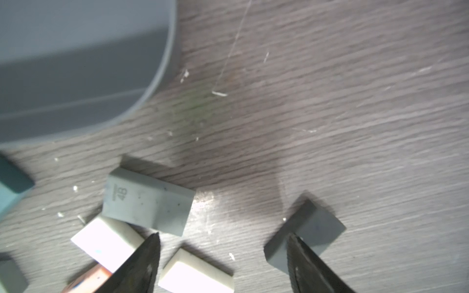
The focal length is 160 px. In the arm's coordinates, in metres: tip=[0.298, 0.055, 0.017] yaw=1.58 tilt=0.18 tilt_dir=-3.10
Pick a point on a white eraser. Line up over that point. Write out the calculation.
White eraser: pixel (196, 274)
Going straight down, the gripper lands at: (227, 229)
Gap right in the image ≈ -0.020 m
Gap up in the image ≈ -0.028 m
Image right, in the arm's axes = (cos(yaw), sin(yaw)) = (cos(1.58), sin(1.58)) = (-0.009, 1.000)
Image up, in the arm's axes = (-sin(yaw), cos(yaw)) = (-1.000, -0.009)
Move = gap right · image right + gap up · image up = -0.020 · (-0.009, 1.000) + (-0.028) · (-1.000, -0.009) = (0.028, -0.020) m
Goal = tip + move = (0.298, 0.055) + (0.028, -0.020) = (0.326, 0.035) m
Length of the move = √(0.028² + (-0.020)²) = 0.034 m
Lined up before the move (within 0.02 m)? 0.034 ≥ 0.02, so no
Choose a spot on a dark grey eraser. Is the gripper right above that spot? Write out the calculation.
Dark grey eraser: pixel (312, 234)
Going straight down, the gripper lands at: (227, 229)
Gap right in the image ≈ 0.050 m
Gap up in the image ≈ 0.003 m
Image right, in the arm's axes = (cos(yaw), sin(yaw)) = (cos(1.58), sin(1.58)) = (-0.009, 1.000)
Image up, in the arm's axes = (-sin(yaw), cos(yaw)) = (-1.000, -0.009)
Move = gap right · image right + gap up · image up = 0.050 · (-0.009, 1.000) + 0.003 · (-1.000, -0.009) = (-0.003, 0.050) m
Goal = tip + move = (0.298, 0.055) + (-0.003, 0.050) = (0.295, 0.105) m
Length of the move = √((-0.003)² + 0.050²) = 0.050 m
Lined up (within 0.02 m)? 0.050 ≥ 0.02, so no
